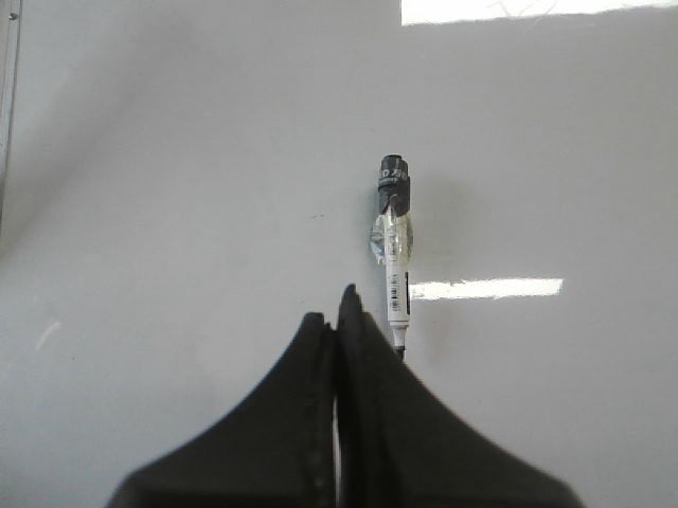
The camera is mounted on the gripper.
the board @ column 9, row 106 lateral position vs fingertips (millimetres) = 237 to the left
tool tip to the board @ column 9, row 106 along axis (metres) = 0.300
